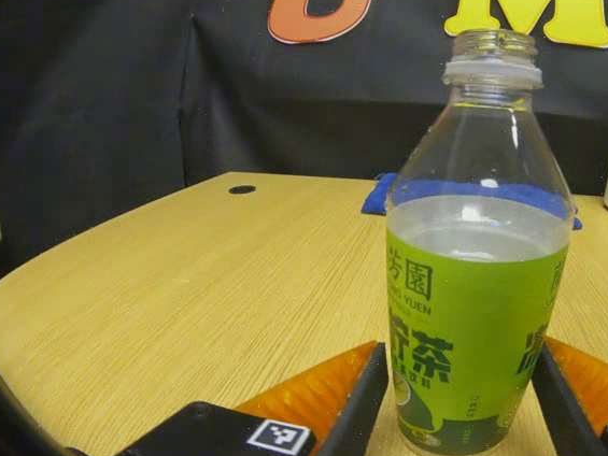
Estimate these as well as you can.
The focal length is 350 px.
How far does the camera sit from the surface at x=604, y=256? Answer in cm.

27

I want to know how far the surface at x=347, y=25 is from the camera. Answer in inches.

23

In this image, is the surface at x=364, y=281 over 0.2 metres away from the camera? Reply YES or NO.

YES

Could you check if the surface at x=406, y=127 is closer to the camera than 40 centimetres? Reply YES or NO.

NO

